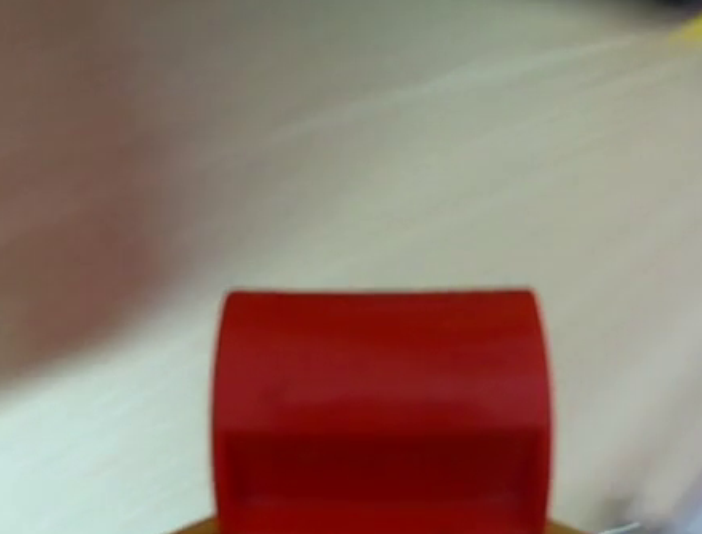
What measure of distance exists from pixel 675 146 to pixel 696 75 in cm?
2.7

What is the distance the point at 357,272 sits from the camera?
137 millimetres

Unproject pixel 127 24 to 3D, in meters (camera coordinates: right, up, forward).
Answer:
(-0.033, 0.035, 0.091)

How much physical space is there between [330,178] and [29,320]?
0.06m

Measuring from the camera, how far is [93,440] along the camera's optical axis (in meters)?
0.11

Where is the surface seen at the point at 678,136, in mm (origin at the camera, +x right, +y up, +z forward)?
(115, 44, 212)

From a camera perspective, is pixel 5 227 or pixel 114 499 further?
pixel 114 499

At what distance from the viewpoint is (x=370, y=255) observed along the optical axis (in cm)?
13.8

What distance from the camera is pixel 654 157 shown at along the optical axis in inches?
8.02

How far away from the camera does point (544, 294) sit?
0.612 ft

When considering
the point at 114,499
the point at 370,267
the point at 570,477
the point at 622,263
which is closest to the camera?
the point at 114,499

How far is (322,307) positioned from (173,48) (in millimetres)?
55

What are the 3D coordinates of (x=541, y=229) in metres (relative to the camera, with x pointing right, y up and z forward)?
(0.050, 0.010, 0.174)

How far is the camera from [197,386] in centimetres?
12.2

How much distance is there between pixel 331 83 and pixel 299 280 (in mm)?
37

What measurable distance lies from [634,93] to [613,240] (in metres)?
0.05

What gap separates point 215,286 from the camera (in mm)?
117

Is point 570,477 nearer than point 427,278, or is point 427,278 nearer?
point 427,278

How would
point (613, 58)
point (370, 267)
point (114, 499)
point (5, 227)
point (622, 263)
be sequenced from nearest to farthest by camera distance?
point (5, 227) < point (114, 499) < point (370, 267) < point (613, 58) < point (622, 263)

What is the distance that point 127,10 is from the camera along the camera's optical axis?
3.54 inches

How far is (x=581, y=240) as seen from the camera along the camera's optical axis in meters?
0.19

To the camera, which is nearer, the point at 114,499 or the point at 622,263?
the point at 114,499
